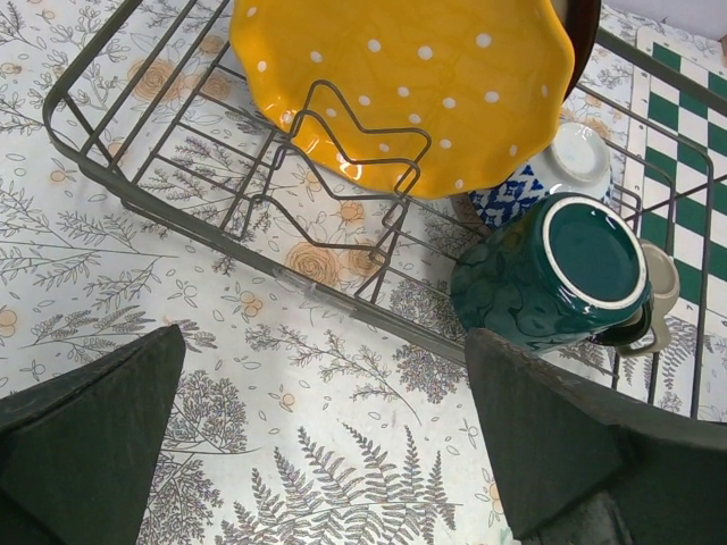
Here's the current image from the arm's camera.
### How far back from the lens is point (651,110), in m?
0.519 meters

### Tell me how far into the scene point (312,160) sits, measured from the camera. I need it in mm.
363 millimeters

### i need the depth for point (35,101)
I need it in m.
0.318 meters

